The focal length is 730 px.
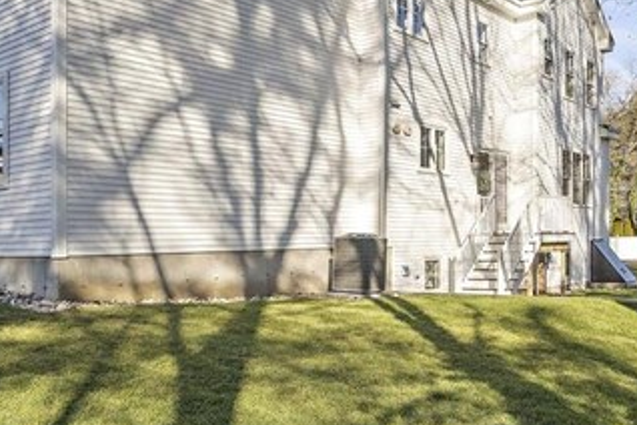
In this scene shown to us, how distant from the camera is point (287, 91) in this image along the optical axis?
13.2 m

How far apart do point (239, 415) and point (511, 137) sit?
46.3ft

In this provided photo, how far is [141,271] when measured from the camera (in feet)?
35.5

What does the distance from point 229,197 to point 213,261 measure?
1091mm

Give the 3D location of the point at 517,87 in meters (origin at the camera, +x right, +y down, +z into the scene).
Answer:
(5.08, -3.19, 18.31)

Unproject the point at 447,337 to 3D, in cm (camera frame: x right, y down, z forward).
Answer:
(161, 155, 910)

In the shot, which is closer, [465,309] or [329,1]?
[465,309]

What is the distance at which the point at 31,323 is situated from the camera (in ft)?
28.1

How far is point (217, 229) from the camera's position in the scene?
11927 mm

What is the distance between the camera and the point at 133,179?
10.7 metres

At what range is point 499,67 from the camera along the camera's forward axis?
702 inches

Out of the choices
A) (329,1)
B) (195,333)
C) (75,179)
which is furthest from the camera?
(329,1)

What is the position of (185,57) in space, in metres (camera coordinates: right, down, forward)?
(-2.08, -2.44, 11.43)

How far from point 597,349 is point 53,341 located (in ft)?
20.3

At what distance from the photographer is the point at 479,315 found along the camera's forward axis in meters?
10.6

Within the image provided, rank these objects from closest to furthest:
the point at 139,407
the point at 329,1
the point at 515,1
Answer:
the point at 139,407 → the point at 329,1 → the point at 515,1

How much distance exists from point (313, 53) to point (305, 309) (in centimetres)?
537

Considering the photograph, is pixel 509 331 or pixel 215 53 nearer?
pixel 509 331

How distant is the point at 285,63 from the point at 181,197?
11.1 feet

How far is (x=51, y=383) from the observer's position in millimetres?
6297

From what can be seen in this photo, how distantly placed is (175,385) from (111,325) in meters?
2.46

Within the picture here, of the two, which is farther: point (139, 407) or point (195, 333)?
point (195, 333)

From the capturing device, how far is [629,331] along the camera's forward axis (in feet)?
32.6
